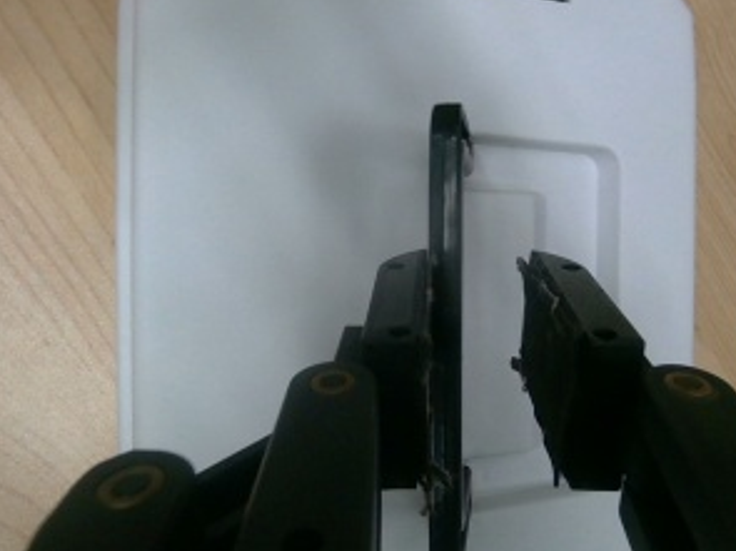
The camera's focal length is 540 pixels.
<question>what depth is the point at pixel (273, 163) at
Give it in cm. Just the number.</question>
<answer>14.3</answer>
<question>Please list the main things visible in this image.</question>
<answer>Black gripper, thin dark object, white panel, wooden surface</answer>
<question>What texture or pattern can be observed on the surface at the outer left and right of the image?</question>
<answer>The surface displays a light brown wood grain.</answer>
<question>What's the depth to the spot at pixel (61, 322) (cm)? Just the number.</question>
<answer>15.8</answer>
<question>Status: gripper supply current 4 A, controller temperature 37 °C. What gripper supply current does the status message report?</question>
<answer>The reported gripper supply current is 4 A.</answer>
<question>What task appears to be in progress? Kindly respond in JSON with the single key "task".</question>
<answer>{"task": "grasping or releasing a thin dark object over a white panel"}</answer>
